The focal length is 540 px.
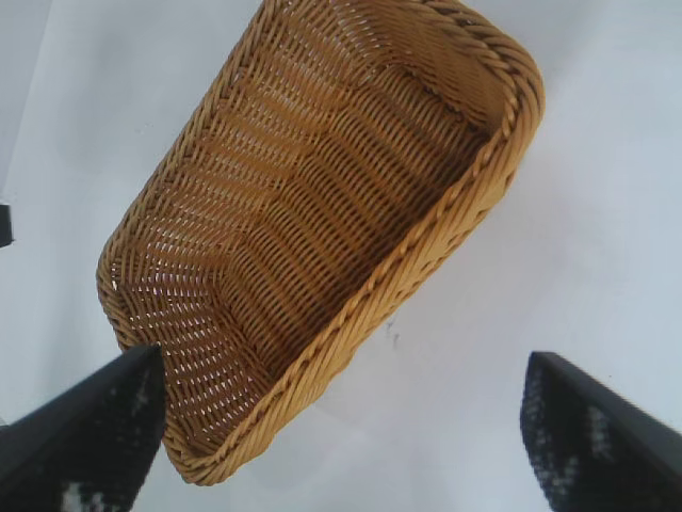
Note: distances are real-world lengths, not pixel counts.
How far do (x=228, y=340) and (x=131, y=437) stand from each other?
27.9 cm

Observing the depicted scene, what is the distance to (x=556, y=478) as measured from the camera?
106mm

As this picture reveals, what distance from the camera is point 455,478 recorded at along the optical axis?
0.290m

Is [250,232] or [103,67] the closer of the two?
[250,232]

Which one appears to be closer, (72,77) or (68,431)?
(68,431)

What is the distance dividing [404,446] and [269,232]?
6.68 inches

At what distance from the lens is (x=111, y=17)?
565mm

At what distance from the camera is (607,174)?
27.7 centimetres

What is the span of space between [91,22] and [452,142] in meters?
0.459

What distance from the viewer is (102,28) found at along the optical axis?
1.869 ft

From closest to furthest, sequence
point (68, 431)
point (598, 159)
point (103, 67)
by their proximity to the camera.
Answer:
point (68, 431) → point (598, 159) → point (103, 67)

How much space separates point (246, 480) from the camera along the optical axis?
0.364 metres

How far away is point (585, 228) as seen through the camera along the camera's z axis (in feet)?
0.911

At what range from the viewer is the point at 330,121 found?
0.372 meters

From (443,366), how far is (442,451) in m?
0.045

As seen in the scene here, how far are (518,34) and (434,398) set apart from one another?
0.698ft

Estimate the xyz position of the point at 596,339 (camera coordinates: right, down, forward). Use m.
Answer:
(0.121, 0.047, 0.266)

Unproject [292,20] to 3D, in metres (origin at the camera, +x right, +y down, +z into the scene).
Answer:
(-0.031, -0.131, 0.323)

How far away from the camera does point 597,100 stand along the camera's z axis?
0.287m

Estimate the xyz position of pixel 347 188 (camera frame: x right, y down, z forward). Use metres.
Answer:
(0.002, -0.036, 0.357)

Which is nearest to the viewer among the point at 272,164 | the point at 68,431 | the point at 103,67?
the point at 68,431

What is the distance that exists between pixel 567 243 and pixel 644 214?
0.037 m
